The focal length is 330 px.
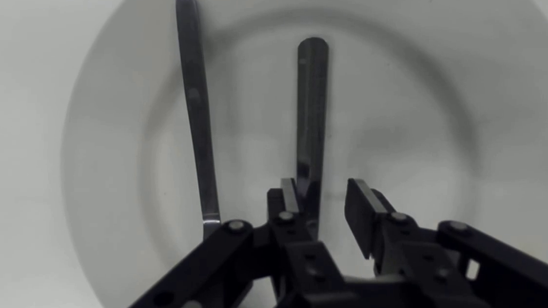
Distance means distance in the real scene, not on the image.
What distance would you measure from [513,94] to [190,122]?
0.151m

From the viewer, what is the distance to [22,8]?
205mm

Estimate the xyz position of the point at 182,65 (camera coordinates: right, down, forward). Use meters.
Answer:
(-0.046, -0.045, 0.167)

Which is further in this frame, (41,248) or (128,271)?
(41,248)

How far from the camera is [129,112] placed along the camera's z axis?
181mm

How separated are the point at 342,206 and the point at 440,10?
10.4 centimetres

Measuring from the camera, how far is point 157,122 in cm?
18.5

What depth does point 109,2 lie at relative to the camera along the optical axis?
197mm

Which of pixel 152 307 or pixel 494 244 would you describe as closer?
pixel 152 307

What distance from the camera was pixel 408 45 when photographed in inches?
6.60

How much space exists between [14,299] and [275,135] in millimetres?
211

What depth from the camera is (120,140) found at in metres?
0.182

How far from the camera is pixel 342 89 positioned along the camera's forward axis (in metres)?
0.177

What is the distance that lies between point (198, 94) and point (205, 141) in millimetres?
24

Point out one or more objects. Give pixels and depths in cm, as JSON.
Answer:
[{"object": "silver fork", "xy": [311, 103], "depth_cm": 17.0}, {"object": "knife", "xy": [197, 103], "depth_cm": 16.7}]

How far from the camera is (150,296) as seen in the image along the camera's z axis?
0.084m

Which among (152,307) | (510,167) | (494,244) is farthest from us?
(510,167)

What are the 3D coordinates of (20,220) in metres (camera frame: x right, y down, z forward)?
(-0.169, 0.044, 0.213)
